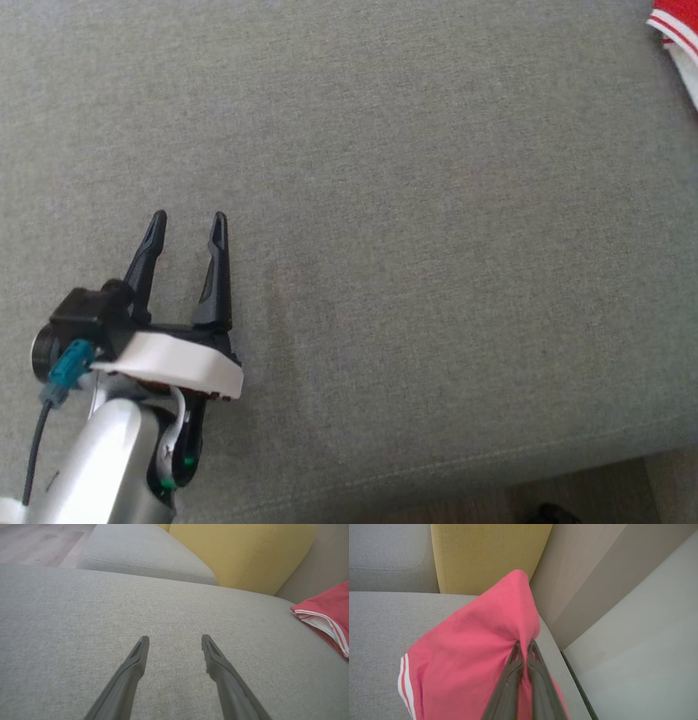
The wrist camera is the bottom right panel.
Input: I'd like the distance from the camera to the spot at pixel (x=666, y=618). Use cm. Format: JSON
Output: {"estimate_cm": 32.4}
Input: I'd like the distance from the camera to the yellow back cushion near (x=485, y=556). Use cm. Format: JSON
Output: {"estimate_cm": 35.6}
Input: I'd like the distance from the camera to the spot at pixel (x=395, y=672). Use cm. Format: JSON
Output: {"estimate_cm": 19.3}
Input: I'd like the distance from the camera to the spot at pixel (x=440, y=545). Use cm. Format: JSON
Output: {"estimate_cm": 32.5}
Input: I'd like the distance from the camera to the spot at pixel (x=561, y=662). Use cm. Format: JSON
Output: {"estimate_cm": 34.3}
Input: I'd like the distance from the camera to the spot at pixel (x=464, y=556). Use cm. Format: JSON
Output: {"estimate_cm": 34.4}
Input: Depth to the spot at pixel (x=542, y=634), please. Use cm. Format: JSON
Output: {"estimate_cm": 38.5}
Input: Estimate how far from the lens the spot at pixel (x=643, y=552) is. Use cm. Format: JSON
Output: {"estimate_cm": 28.7}
